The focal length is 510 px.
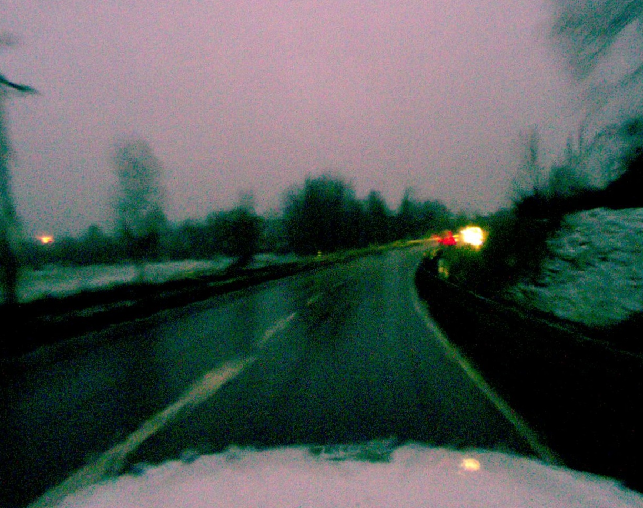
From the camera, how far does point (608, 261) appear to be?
73.5ft

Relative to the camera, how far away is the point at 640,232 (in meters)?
22.8

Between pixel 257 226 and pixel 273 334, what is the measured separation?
2708 cm

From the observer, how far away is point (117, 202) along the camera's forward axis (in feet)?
72.5

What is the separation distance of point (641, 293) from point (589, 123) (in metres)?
13.1

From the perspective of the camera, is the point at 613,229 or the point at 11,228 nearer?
the point at 11,228

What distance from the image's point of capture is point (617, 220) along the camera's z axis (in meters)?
24.0

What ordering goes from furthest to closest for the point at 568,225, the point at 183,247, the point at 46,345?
the point at 568,225, the point at 183,247, the point at 46,345

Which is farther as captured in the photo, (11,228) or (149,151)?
(149,151)

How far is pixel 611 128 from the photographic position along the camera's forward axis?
33.7 ft

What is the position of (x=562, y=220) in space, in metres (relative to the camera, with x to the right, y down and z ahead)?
(12.78, -1.74, 26.56)

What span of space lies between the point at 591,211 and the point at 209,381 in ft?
81.1

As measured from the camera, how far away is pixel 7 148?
2011 cm

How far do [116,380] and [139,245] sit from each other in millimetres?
17002

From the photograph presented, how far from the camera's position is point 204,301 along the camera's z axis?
656 inches

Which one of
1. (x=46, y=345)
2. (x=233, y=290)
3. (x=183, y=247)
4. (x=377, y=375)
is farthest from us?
(x=233, y=290)

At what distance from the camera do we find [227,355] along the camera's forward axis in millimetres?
7472

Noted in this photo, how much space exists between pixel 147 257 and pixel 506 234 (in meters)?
25.0

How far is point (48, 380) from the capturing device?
6400 millimetres

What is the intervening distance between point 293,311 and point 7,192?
45.6 ft

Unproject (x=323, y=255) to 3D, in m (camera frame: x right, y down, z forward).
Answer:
(0.18, 0.15, 40.58)

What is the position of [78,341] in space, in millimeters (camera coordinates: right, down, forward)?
(-4333, 1551, 9295)

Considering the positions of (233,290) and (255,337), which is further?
(233,290)
